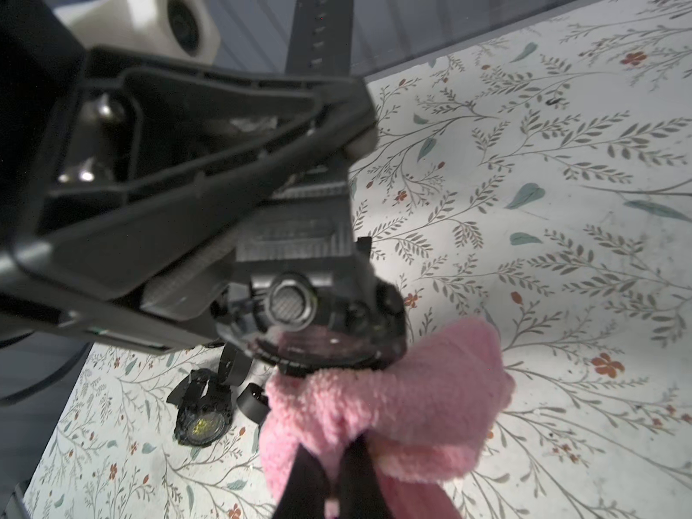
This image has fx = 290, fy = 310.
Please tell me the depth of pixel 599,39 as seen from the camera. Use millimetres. 284
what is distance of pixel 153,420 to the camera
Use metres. 0.397
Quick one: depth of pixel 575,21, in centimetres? 30.2
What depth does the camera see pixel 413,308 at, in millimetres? 277
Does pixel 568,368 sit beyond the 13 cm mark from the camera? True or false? True.
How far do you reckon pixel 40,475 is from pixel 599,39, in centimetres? 96.2
